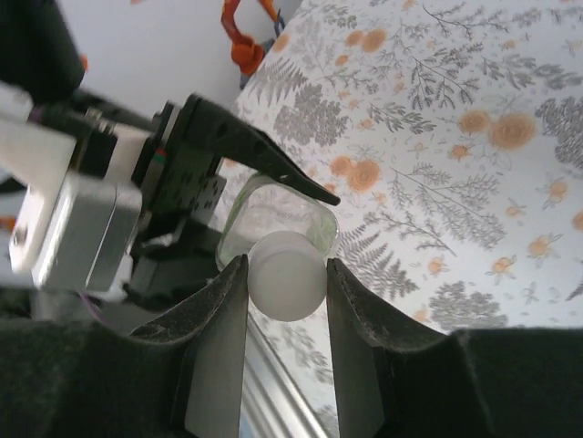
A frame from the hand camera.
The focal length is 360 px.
Prompt: Determine the additional camera distance of the white cap seen at column 287, row 283 over the surface at column 547, row 407.
Response: by 10.6 cm

Prompt: What's the camera's distance to the surface at column 318, row 282?
Response: Roughly 13.7 cm.

Prompt: the surface at column 250, row 201 further than 40 cm from cam
Response: no

Prompt: Depth reading at the surface at column 320, row 377?
Response: I'd estimate 42.5 cm.

Prompt: Please tell me the depth of the surface at column 498, row 203 as seen from the camera.
Response: The surface at column 498, row 203 sits about 36.2 cm away.

Prompt: How far is the surface at column 331, row 296 from the white cap seen at column 287, row 283?
Response: 1.7 cm

Prompt: Is the surface at column 178, row 206 less than 11 cm away from where the picture was taken?
Response: no

